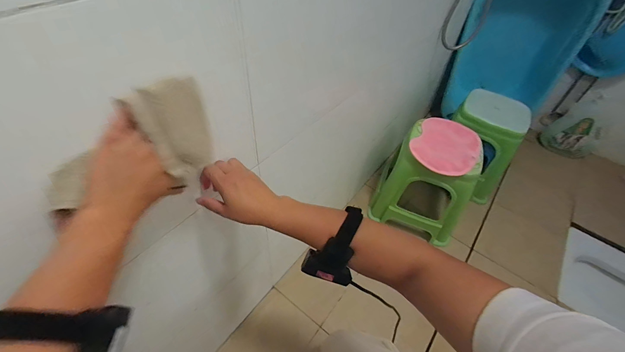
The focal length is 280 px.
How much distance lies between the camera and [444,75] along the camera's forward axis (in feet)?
4.145

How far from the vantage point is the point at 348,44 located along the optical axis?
1.383 m

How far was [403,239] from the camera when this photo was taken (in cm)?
34.8

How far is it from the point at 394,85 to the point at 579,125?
0.745 m

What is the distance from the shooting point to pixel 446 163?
0.823 meters

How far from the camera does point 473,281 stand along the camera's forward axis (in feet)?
0.964

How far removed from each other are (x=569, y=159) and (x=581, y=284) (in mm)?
497

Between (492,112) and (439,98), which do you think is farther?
(439,98)

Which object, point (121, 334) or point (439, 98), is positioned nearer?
point (121, 334)

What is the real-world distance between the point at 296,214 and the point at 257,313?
24.78 inches

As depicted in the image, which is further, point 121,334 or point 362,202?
point 362,202

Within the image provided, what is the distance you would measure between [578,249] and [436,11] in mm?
1036

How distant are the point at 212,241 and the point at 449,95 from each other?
48.25 inches

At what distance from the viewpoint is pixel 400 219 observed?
103.5 cm

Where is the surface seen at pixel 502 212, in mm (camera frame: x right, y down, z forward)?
(729, 138, 1082)

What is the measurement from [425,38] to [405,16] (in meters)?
0.120

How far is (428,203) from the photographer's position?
106.4 centimetres

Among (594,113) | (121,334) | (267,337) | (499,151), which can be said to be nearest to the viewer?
(121,334)

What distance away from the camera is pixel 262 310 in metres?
0.872

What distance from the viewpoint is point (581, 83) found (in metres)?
1.000

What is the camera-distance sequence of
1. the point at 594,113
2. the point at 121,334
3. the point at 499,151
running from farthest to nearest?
the point at 594,113 > the point at 499,151 > the point at 121,334

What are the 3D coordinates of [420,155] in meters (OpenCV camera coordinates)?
(0.326, -0.060, 0.850)

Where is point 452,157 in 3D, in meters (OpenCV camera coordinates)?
(0.413, -0.054, 0.833)
